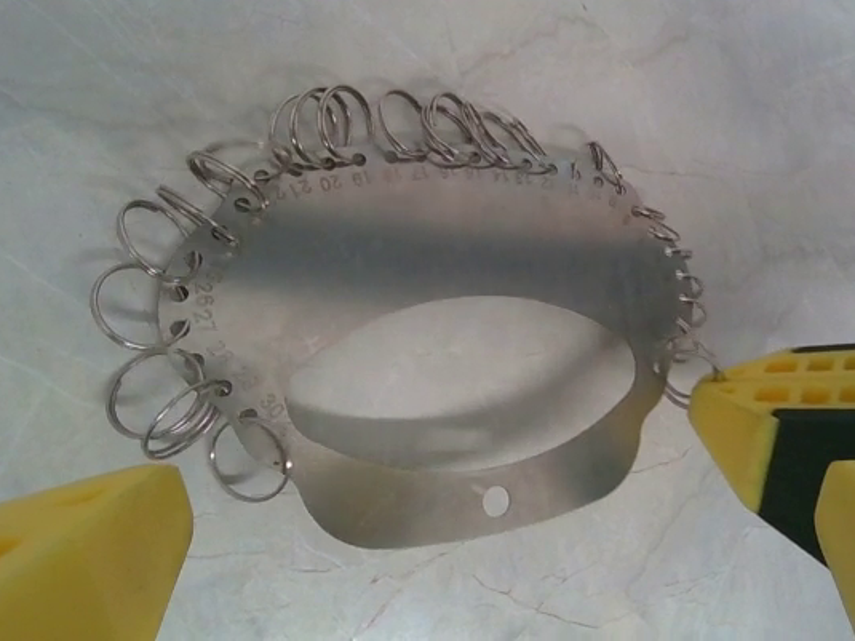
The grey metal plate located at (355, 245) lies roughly 4.4 inches from the fingertips.
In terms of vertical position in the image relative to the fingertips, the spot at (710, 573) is further down.
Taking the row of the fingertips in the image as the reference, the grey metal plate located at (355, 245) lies above it.
